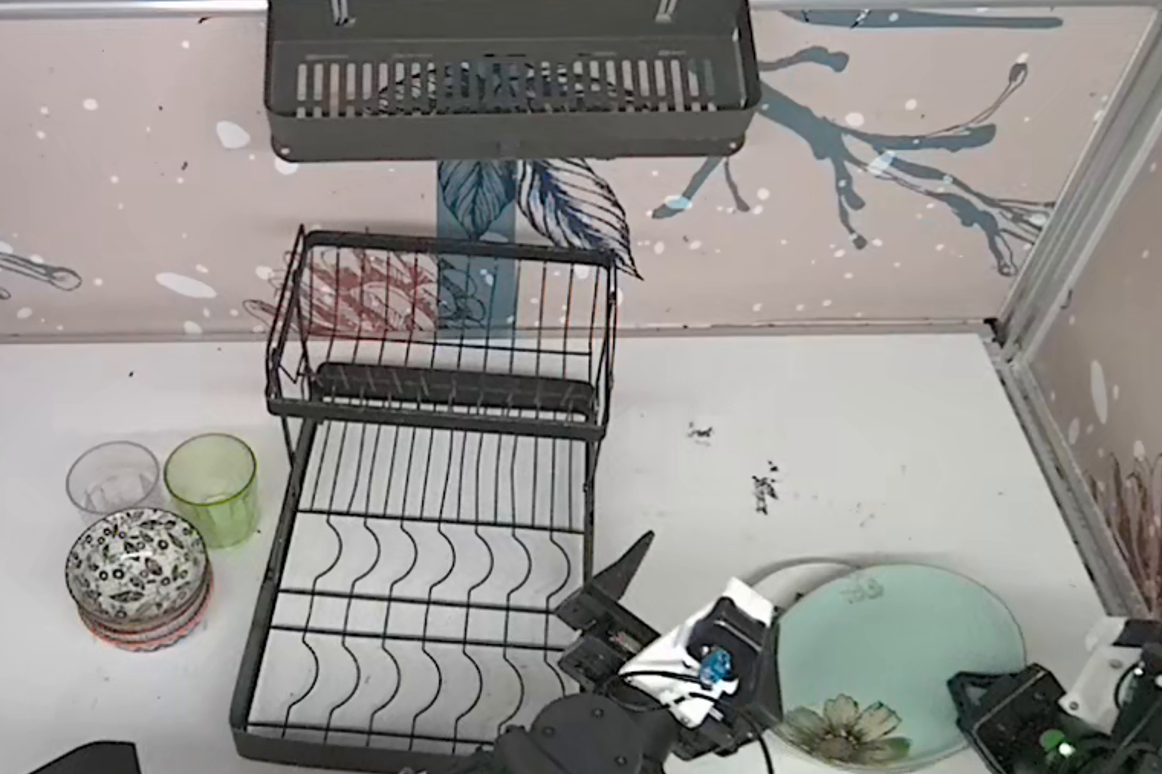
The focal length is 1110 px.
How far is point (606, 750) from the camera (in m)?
0.555
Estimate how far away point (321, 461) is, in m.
1.095
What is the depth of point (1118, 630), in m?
0.764
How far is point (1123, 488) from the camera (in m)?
1.093
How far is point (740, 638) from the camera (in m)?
0.577
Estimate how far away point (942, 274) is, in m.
1.218
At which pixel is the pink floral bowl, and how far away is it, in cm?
(149, 565), 99.1 cm
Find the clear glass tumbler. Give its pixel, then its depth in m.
(129, 476), 1.057 m
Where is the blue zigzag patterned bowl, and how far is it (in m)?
(175, 641), 0.950 m
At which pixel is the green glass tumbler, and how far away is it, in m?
(208, 473), 1.023 m
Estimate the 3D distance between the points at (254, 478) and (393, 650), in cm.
20.4
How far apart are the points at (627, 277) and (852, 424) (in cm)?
28.5
